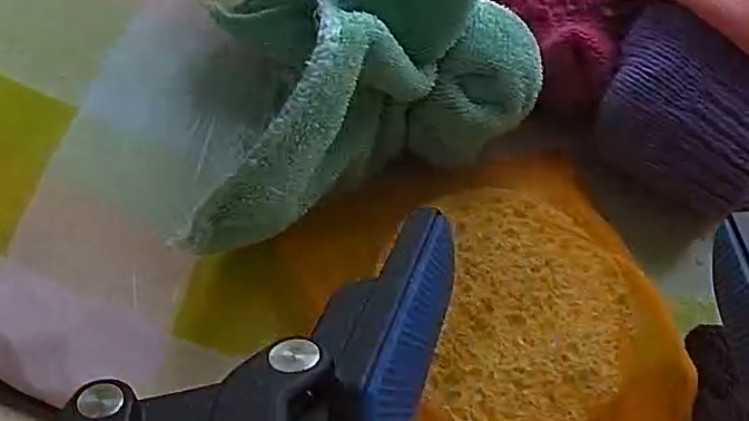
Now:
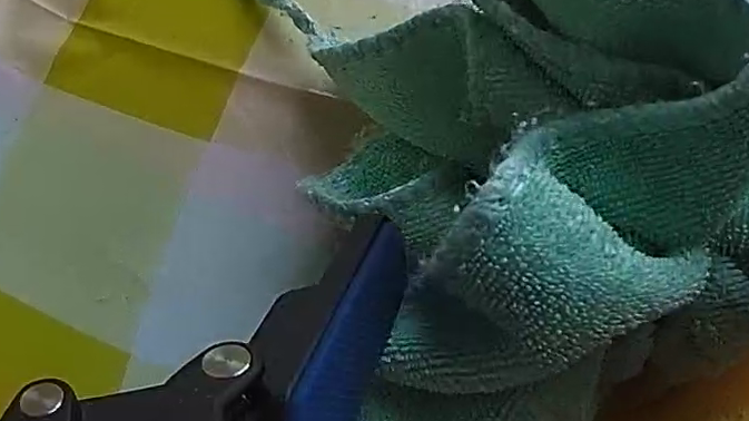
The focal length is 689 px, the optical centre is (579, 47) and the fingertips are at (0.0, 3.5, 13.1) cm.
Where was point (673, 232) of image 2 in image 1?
[413, 53]
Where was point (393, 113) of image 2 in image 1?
out of view
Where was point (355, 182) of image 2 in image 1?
[240, 6]
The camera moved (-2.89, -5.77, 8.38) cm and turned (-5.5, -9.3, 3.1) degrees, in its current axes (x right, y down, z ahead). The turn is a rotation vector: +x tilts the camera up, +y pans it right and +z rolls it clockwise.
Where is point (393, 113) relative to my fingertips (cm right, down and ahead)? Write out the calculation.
Same point in image 1: out of view, so can't triangulate
Estimated depth ≈ 13.8 cm
Right of the camera = (x - centre x) · depth / focal length = (393 - 579) · 13.8 / 689 = -3.7 cm
Down from the camera = (y - centre y) · depth / focal length = (113 - 47) · 13.8 / 689 = 1.3 cm
From the fingertips = (right, down, depth) - fingertips = (-3.7, 1.3, 13.8) - (0.0, 3.5, 13.1) = (-3.7, -2.2, 0.7) cm
Between the fingers? no
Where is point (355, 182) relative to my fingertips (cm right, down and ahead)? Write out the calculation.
Same point in image 1: (240, 6)
Lens distortion: large, but it mostly cancels out here
With the camera's turn undone = (240, 6) rotated by (5.5, 9.3, -3.1) degrees = (364, -42)
Shift in y = -42 - 182 = -224 px
Pixels from centre = -42 - 47 = -89 px
Depth = (focal length · move down - pixels from centre · move ahead) / shift = (689 · (-5.77) - (-89) · 8.38) / (-224) = (-3975.53 - (-745.82)) / (-224) = -3229.71 / (-224) = 14.4 cm
Right of the camera ≈ -4.9 cm
Down from the camera ≈ 2.9 cm
From the fingertips = (right, down, depth) - fingertips = (-4.9, 2.9, 14.4) - (0.0, 3.5, 13.1) = (-4.9, -0.6, 1.3) cm
Between the fingers? maybe
